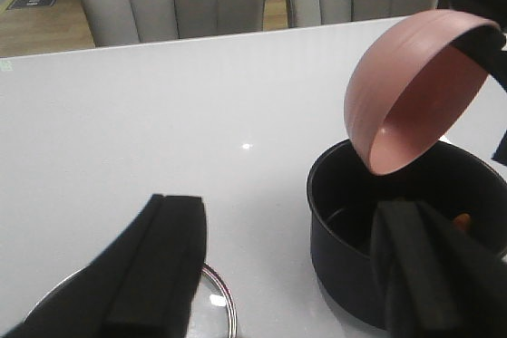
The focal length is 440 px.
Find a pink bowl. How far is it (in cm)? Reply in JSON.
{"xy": [395, 93], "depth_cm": 27.6}
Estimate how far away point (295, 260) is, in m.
0.418
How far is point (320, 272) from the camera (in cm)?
38.5
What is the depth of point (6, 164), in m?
0.547
